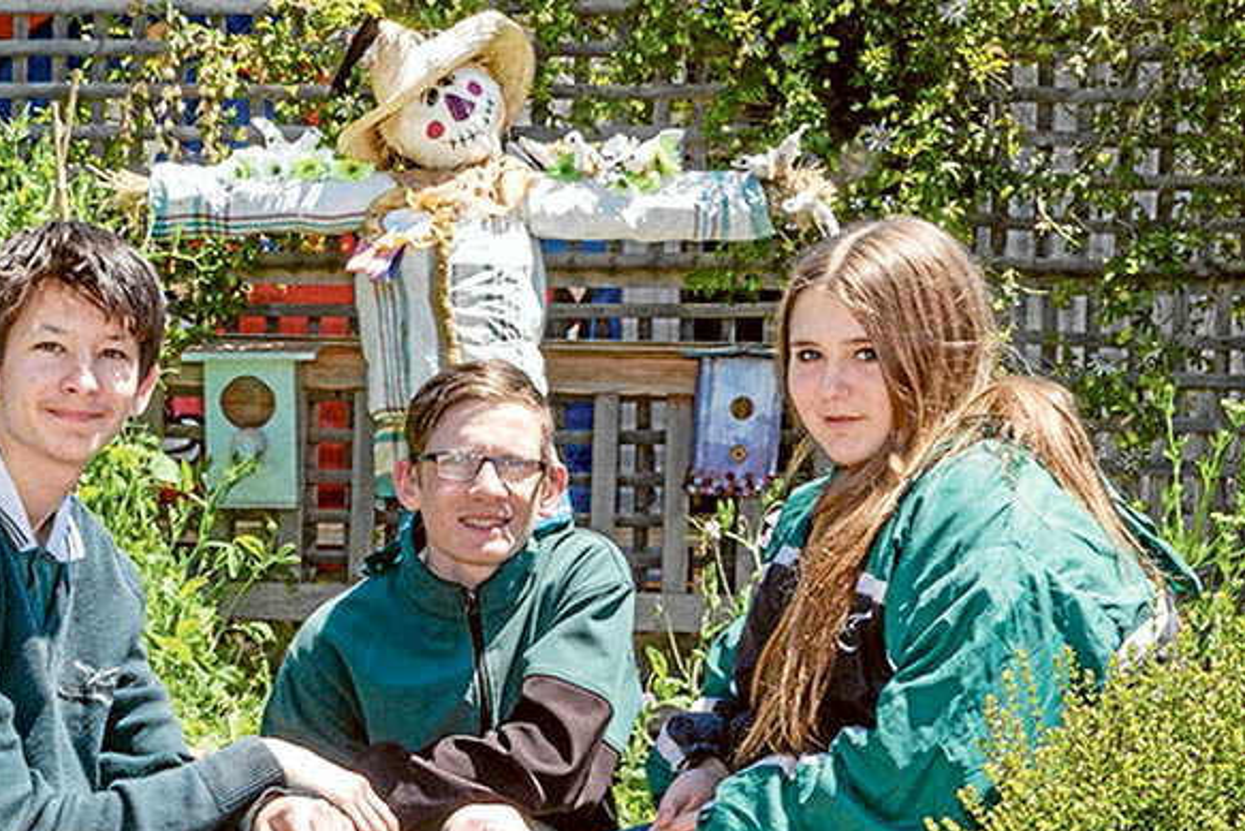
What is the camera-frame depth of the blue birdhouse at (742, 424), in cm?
520.3
